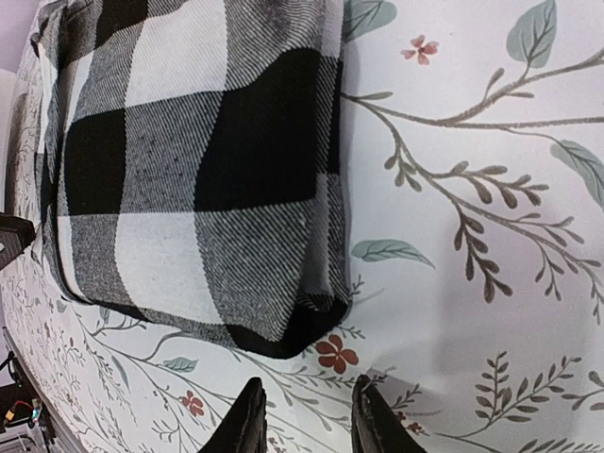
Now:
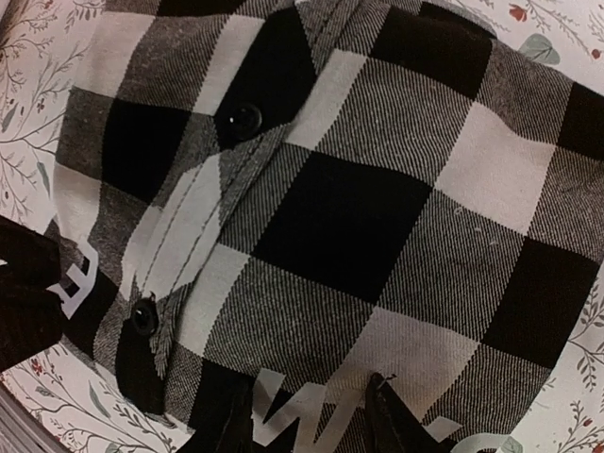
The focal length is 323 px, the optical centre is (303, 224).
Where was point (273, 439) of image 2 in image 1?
out of view
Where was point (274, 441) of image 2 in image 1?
out of view
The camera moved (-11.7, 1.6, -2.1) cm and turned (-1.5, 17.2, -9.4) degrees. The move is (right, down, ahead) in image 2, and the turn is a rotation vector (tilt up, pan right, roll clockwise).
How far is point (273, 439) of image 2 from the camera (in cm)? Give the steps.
Same point in image 1: out of view, so can't triangulate
Depth by eye ~ 9.2 cm
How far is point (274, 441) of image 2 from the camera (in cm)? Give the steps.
Same point in image 1: out of view, so can't triangulate
Depth by eye ~ 9.2 cm
